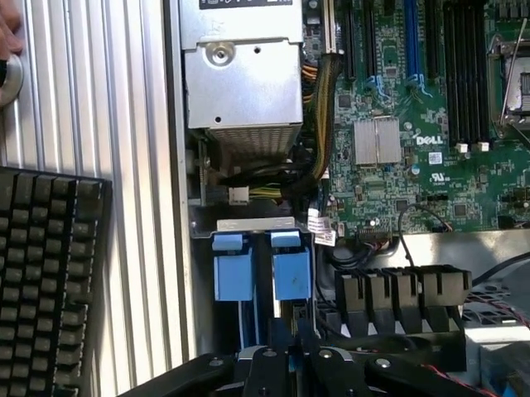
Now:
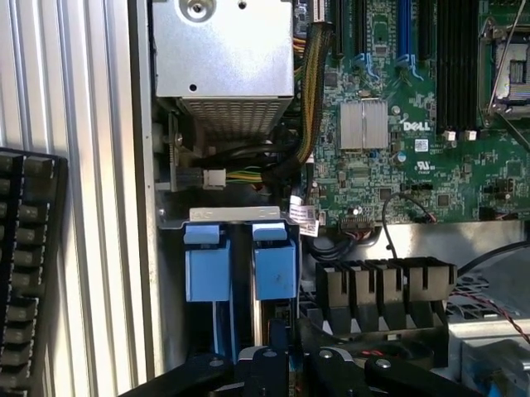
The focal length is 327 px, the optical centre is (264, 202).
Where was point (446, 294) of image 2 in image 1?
[462, 299]
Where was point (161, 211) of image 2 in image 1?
[193, 223]
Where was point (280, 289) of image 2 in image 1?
[296, 290]
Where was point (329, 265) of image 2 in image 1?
[347, 272]
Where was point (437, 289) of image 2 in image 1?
[452, 294]
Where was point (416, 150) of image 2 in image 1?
[431, 162]
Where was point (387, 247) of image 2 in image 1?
[406, 257]
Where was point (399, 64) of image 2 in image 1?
[409, 83]
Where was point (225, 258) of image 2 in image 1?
[248, 263]
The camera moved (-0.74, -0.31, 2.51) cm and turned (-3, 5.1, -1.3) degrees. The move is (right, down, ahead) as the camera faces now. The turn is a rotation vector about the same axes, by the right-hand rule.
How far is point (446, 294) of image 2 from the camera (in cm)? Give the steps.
In image 1: (462, 299)
Lens distortion: small
Corrected for the turn = (462, 299) rotated by (3, -5.1, 1.3) degrees = (420, 280)
Shift in x = 420 − 446 = -26 px
Pixels from centre = 420 − 264 = 156 px
Depth = (focal length × move right − pixels from centre × move ahead) ÷ shift = (327 × (-0.74) − 156 × 2.51) ÷ (-26) = (-241.98 − 391.56) ÷ (-26) = -633.54 ÷ (-26) = 24.4 cm
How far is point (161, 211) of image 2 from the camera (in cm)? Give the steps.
In image 1: (193, 223)
Lens distortion: small
Corrected for the turn = (193, 223) rotated by (3, -5.1, 1.3) degrees = (162, 204)
Shift in y = 204 − 211 = -7 px, too small to triangulate
Estimated depth ≈ 15.4 cm
